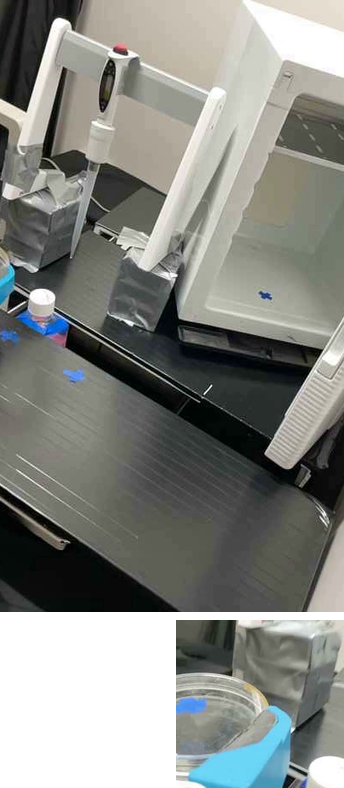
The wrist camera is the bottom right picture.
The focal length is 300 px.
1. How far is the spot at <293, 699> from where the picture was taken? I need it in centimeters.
around 34.8 centimeters
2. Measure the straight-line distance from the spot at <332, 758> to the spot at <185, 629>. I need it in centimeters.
around 109.9 centimeters
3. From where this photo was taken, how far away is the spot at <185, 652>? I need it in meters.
around 0.508 meters
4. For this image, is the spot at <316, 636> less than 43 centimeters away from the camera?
yes
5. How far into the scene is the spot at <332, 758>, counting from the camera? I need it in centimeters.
around 24.3 centimeters
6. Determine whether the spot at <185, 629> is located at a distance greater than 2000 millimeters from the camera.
no
